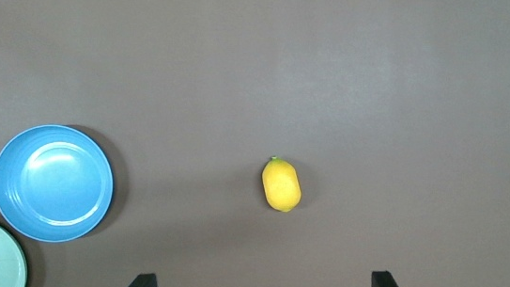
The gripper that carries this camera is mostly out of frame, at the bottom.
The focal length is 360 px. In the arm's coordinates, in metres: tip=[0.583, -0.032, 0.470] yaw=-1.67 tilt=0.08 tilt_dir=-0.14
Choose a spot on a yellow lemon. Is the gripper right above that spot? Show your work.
Yellow lemon: at (280, 178)
Going straight down, the gripper lands at: (279, 172)
Error right in the picture ≈ 0.001 m
Error up in the picture ≈ -0.009 m
Picture right, in the arm's axes = (cos(yaw), sin(yaw)) = (cos(-1.67), sin(-1.67)) = (-0.099, -0.995)
Picture up, in the arm's axes = (-sin(yaw), cos(yaw)) = (0.995, -0.099)
Move = error right × picture right + error up × picture up = 0.001 × (-0.099, -0.995) + (-0.009) × (0.995, -0.099) = (-0.009, 0.000) m
Goal = tip + move = (0.583, -0.032) + (-0.009, 0.000) = (0.574, -0.032) m
Distance to move = √((-0.009)² + 0.000²) = 0.009 m
Lined up (within 0.02 m)? 0.009 < 0.02, so yes
